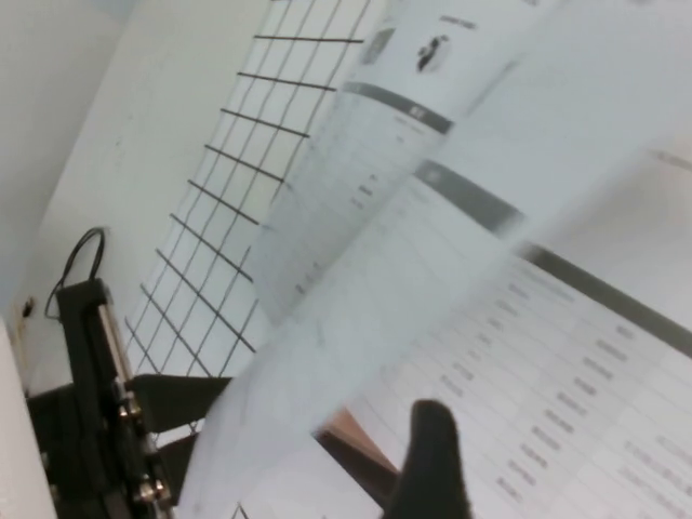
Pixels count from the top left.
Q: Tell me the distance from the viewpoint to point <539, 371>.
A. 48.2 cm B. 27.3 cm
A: B. 27.3 cm
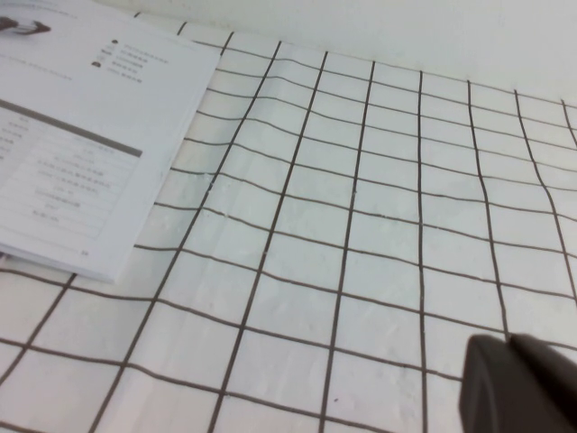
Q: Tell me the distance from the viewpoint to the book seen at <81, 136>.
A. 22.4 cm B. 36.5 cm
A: B. 36.5 cm
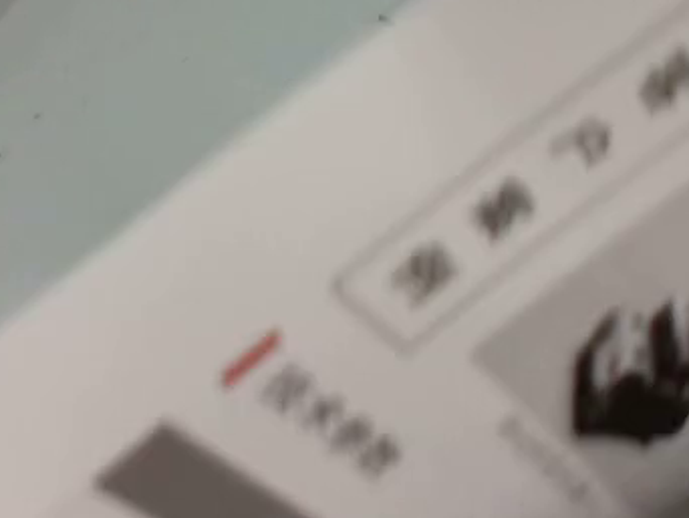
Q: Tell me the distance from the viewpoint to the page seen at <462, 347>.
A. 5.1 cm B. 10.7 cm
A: B. 10.7 cm
